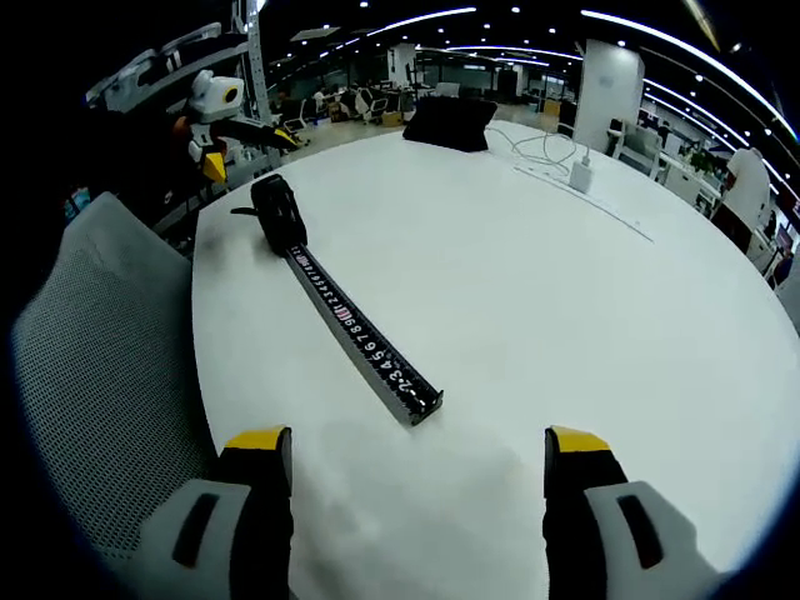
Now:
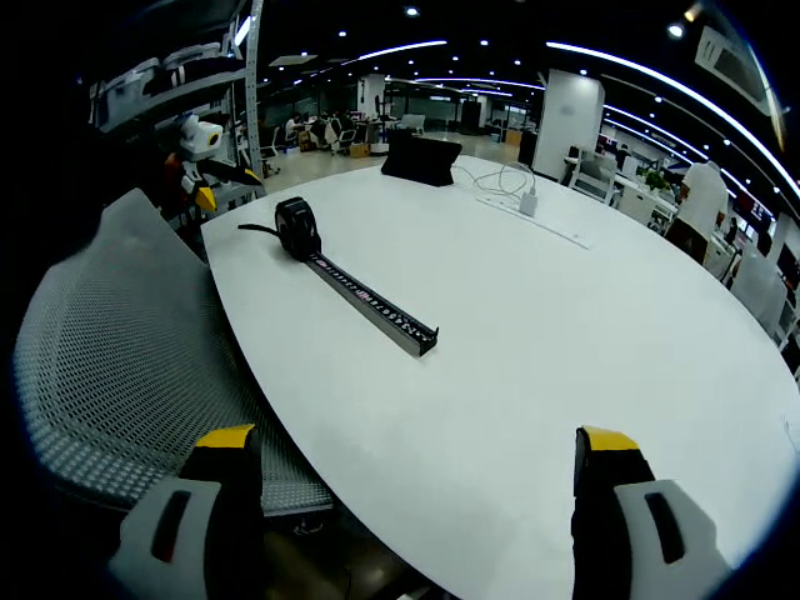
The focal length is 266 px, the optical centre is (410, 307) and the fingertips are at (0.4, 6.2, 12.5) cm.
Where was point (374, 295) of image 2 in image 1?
[354, 310]
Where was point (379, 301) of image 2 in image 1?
[358, 320]
